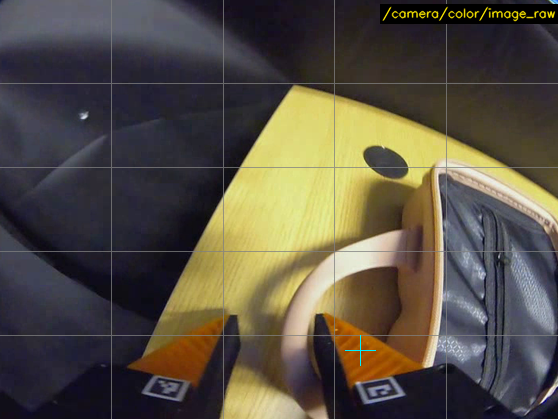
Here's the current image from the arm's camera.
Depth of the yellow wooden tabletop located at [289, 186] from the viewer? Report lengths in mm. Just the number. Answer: 220
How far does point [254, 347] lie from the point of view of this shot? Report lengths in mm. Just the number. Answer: 149
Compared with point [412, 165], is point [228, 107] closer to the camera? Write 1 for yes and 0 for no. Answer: 0
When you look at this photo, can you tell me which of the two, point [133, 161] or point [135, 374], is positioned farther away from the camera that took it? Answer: point [133, 161]
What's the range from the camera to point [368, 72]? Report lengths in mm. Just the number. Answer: 243
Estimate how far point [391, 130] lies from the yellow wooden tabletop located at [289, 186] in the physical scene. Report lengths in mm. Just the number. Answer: 172
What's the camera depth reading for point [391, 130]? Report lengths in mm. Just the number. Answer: 283
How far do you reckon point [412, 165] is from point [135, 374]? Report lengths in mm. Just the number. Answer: 308
